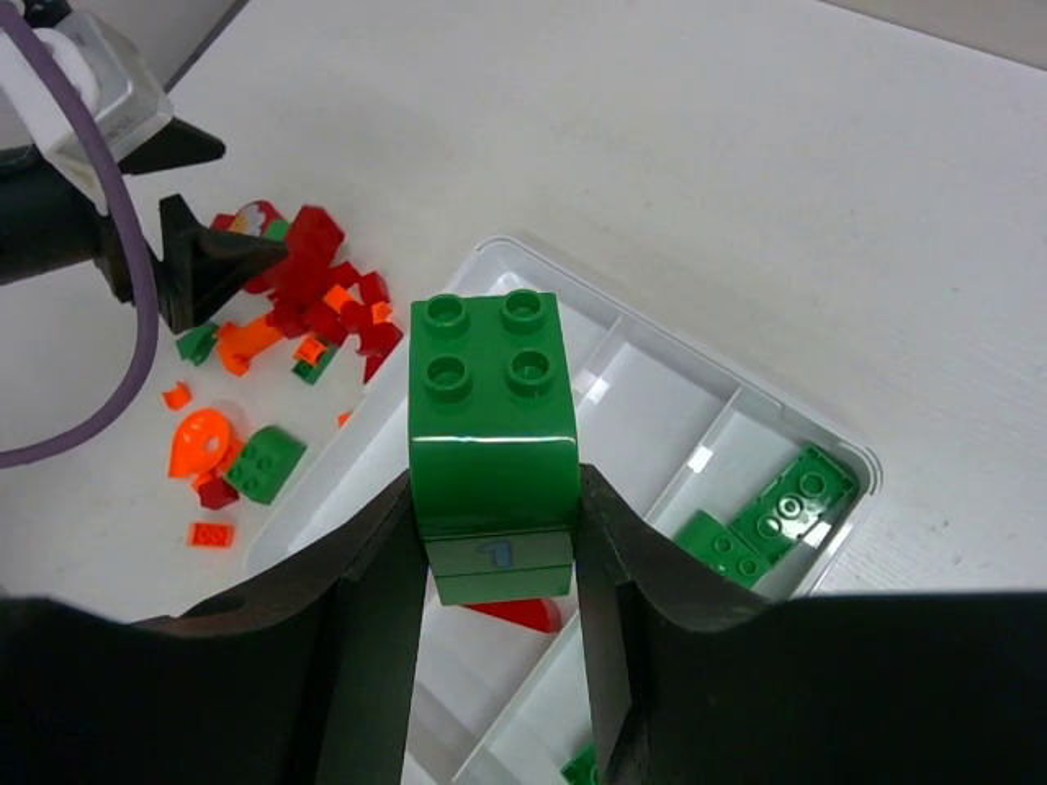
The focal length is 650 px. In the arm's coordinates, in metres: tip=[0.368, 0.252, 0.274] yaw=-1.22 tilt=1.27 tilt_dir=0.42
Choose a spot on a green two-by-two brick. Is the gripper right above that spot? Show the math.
Green two-by-two brick: at (491, 401)
Where the gripper would land: (504, 480)
Gap right in the picture ≈ 0.005 m (measured in the arm's xy plane; from this camera angle, the point appears left of the landing spot)
Gap up in the picture ≈ 0.009 m
Picture right, in the arm's axes = (cos(yaw), sin(yaw)) = (cos(-1.22), sin(-1.22)) = (0.344, -0.939)
Picture up, in the arm's axes = (-sin(yaw), cos(yaw)) = (0.939, 0.344)
Move = gap right * picture right + gap up * picture up = 0.005 * (0.344, -0.939) + 0.009 * (0.939, 0.344) = (0.010, -0.002) m
New position = tip + move = (0.368, 0.252) + (0.010, -0.002) = (0.378, 0.250) m
Length of the move = sqrt(0.010^2 + (-0.002)^2) = 0.010 m
Lined up (within 0.02 m)? 0.010 < 0.02, so yes
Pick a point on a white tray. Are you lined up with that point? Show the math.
White tray: at (491, 254)
Where the gripper would land: (504, 480)
Gap right in the picture ≈ -0.064 m
Gap up in the picture ≈ 0.207 m
Picture right, in the arm's axes = (cos(yaw), sin(yaw)) = (cos(-1.22), sin(-1.22)) = (0.344, -0.939)
Picture up, in the arm's axes = (-sin(yaw), cos(yaw)) = (0.939, 0.344)
Move = gap right * picture right + gap up * picture up = -0.064 * (0.344, -0.939) + 0.207 * (0.939, 0.344) = (0.172, 0.131) m
New position = tip + move = (0.368, 0.252) + (0.172, 0.131) = (0.540, 0.383) m
Length of the move = sqrt(0.172^2 + 0.131^2) = 0.216 m
Lined up (within 0.02 m)? 0.216 >= 0.02, so no
